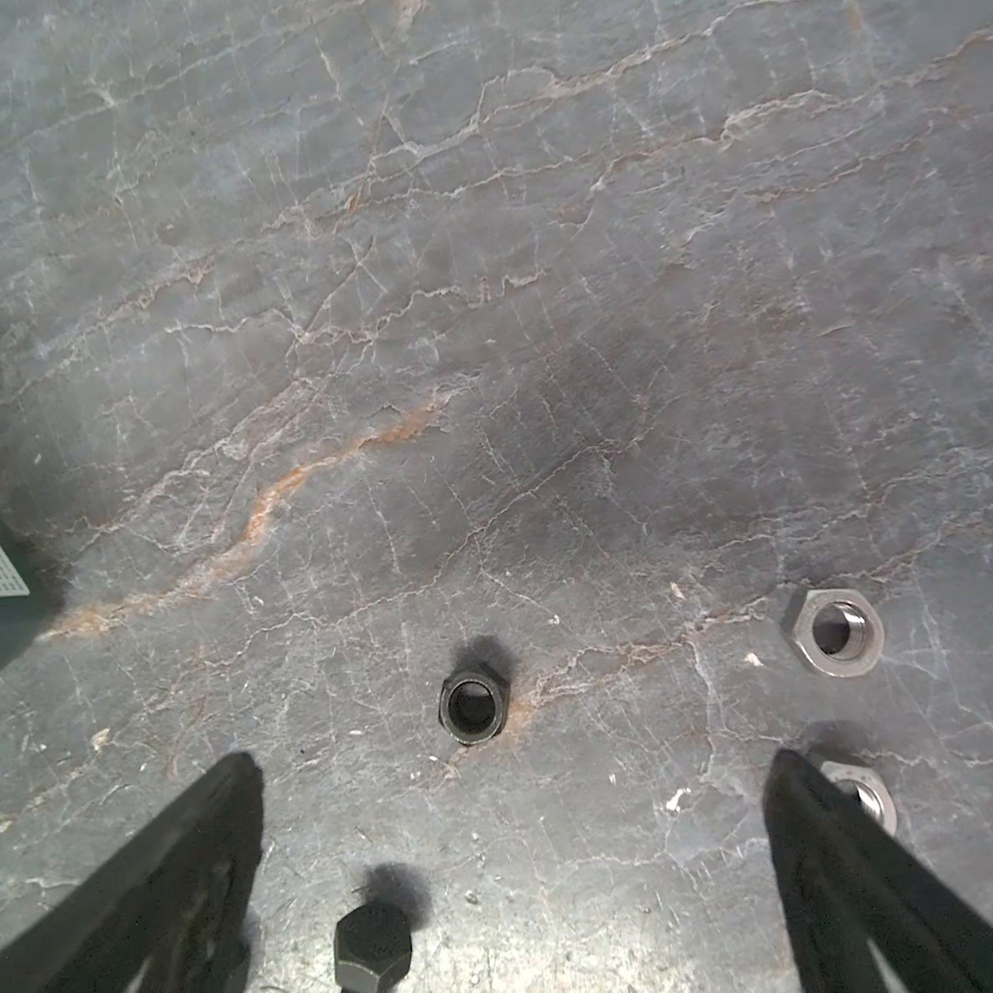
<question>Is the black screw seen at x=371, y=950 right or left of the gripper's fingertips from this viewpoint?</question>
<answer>left</answer>
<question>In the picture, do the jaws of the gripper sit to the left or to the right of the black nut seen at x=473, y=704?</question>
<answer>right</answer>
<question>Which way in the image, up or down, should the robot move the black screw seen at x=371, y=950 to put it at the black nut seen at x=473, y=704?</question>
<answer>up</answer>
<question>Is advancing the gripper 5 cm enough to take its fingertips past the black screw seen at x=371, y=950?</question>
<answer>yep</answer>
